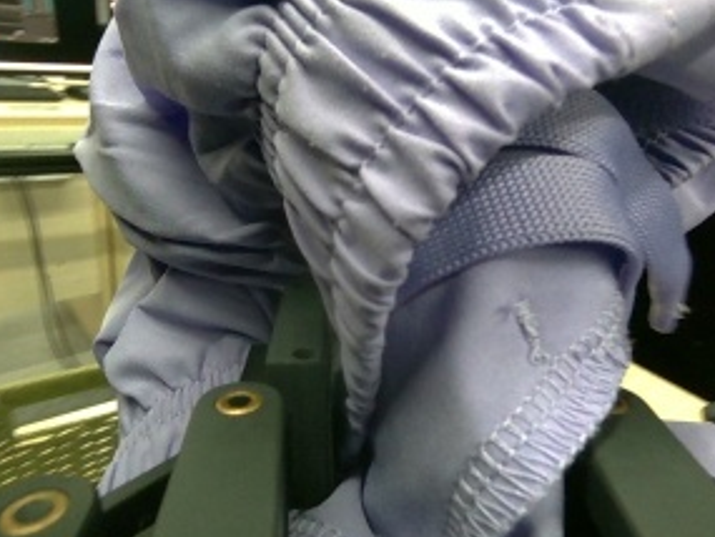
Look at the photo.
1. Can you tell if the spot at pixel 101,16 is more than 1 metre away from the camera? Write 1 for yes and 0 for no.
1
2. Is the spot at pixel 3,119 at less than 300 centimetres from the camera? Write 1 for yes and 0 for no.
1
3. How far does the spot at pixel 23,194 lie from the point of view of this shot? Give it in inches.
48.0 inches
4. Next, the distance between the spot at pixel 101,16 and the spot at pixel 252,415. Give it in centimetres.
196.5 centimetres
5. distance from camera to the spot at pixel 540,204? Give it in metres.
0.066 metres
